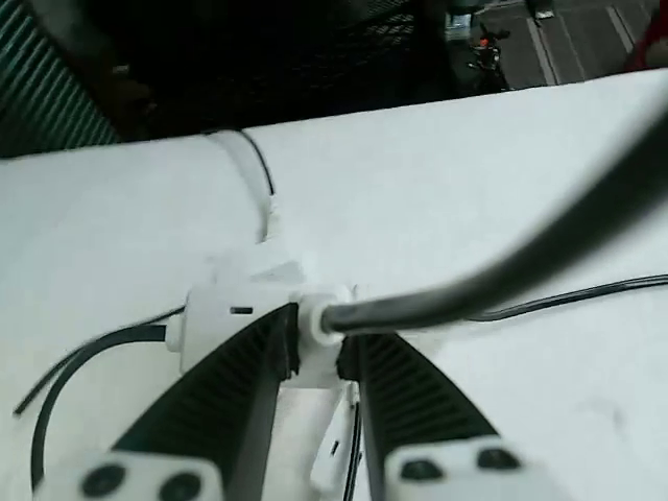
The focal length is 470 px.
camera-to-spot at pixel [159, 468] distance (cm) = 7.3
point-to-point distance the spot at pixel [546, 386]–the spot at pixel [527, 50] (cm) = 127.4
the spot at pixel [301, 401] distance from the spot at pixel [329, 208] (cm) = 12.5
camera-nearest of the spot at pixel [546, 386] and the spot at pixel [527, 50] = spot at pixel [546, 386]
the spot at pixel [301, 401] z distance from camera (cm) = 24.9
measured depth of the spot at pixel [600, 390] (cm) = 22.3
the spot at pixel [329, 208] camera depth (cm) = 31.3
